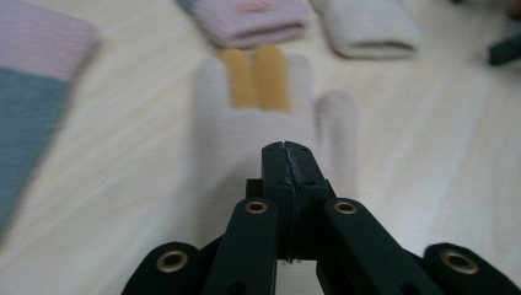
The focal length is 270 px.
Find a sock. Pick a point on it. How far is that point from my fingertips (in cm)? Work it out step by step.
Where the fingertips would meet: at (283, 165), depth ≈ 11.4 cm
Sock: at (241, 23), depth ≈ 19.8 cm
Ahead = object depth - fingertip depth = 19.8 - 11.4 = 8.4 cm
Right of the fingertips ≈ -2.4 cm
Down from the fingertips ≈ -10.0 cm
Total distance = √(ahead² + right² + down²) = √(8.4² + (-2.4)² + (-10.0)²) = 13.3 cm
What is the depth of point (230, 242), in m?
0.06
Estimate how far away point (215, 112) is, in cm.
16.8
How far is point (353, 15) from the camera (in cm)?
23.0
